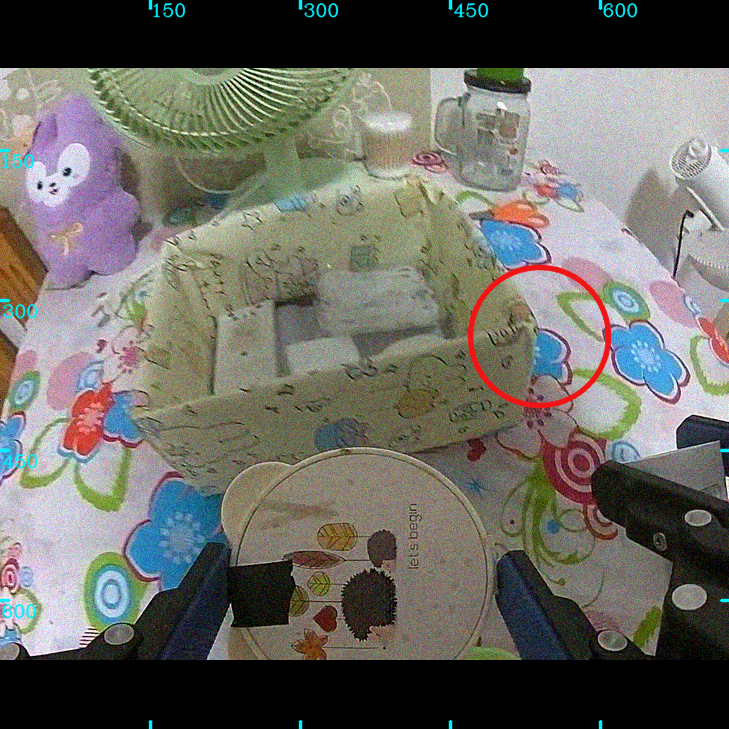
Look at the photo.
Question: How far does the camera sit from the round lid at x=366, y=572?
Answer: 10.2 cm

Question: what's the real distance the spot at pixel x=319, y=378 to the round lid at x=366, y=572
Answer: 9.1 cm

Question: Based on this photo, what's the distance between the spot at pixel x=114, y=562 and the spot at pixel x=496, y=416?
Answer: 26.0 cm

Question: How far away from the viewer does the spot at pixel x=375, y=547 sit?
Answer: 10.5 cm

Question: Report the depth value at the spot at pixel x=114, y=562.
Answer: 22.0 cm

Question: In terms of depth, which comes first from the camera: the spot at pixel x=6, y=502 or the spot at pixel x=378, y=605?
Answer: The spot at pixel x=378, y=605

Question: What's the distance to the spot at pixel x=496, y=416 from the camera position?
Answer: 23.0 cm

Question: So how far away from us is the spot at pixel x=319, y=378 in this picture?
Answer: 17.6 cm

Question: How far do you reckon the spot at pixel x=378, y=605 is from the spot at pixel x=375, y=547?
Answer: 1.6 cm

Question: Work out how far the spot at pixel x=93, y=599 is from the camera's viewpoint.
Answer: 20.4 cm

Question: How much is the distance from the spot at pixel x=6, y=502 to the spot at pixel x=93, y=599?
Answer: 14.4 cm

